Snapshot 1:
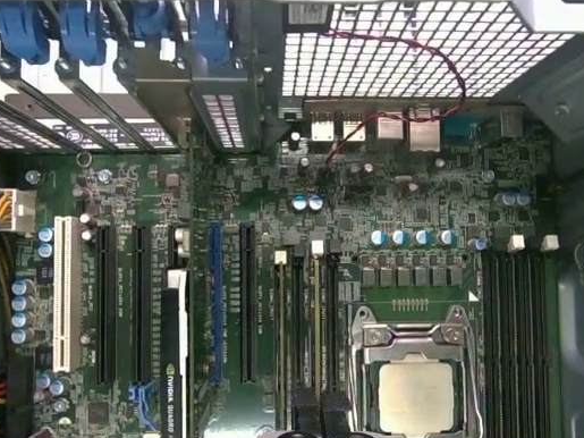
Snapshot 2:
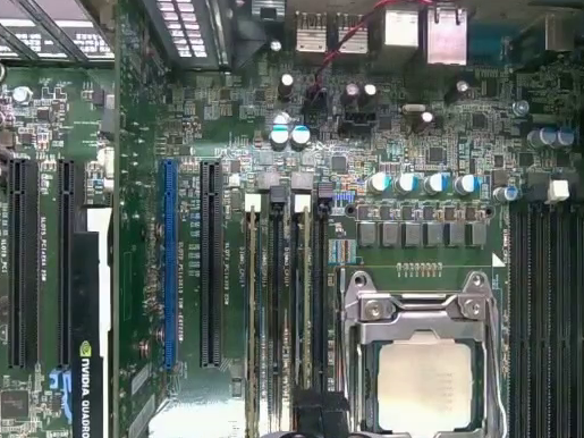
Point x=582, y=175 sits 21.7 centimetres from the camera.
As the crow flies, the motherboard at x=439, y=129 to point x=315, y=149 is 5.9 centimetres.
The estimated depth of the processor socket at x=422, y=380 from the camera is 19.9 centimetres.
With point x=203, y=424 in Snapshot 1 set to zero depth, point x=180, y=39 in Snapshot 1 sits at -4.9 centimetres.
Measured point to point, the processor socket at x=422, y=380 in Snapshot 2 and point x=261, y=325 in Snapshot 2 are 7.7 centimetres apart.
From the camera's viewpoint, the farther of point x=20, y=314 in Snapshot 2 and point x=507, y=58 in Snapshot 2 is point x=507, y=58 in Snapshot 2.
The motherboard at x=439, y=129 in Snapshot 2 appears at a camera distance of 21.3 centimetres.
